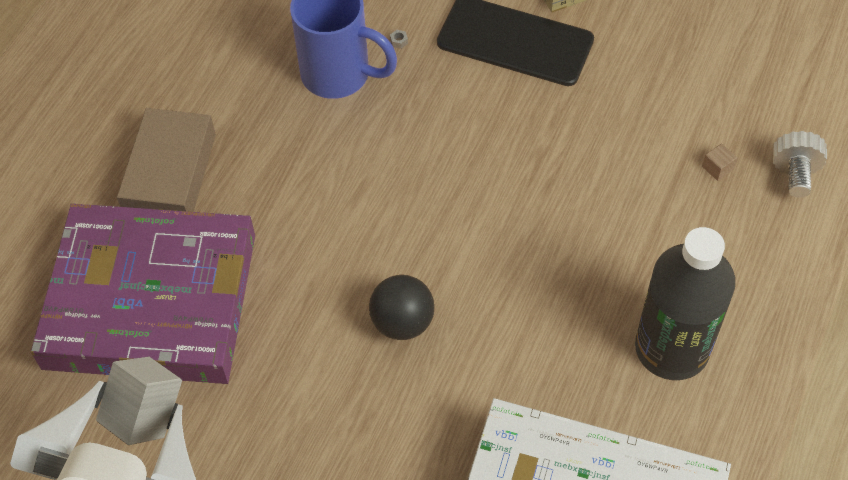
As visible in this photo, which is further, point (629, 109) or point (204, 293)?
point (629, 109)

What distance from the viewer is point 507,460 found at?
3.467 ft

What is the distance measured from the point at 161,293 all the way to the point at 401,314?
211mm

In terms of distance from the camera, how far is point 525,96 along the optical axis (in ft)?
4.30

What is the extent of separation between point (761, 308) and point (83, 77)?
690mm

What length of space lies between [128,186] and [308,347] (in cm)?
22.7

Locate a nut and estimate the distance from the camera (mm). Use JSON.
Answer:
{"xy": [400, 42], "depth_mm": 1338}

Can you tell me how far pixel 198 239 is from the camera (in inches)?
46.82

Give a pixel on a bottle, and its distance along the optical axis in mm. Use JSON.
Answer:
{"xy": [685, 306], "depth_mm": 1046}

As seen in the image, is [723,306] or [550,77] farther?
[550,77]

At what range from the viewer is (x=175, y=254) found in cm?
118.2

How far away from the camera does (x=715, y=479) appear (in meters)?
1.05

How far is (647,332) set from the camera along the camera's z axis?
111.5 cm

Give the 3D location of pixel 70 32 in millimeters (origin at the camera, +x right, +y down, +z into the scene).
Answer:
(-359, -211, 1363)

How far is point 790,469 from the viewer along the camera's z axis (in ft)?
6.77

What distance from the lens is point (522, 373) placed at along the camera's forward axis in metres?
1.16

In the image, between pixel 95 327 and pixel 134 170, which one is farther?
pixel 134 170

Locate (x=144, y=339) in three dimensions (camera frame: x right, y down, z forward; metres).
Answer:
(-0.237, 0.084, 1.138)

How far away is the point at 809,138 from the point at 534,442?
39.8 cm
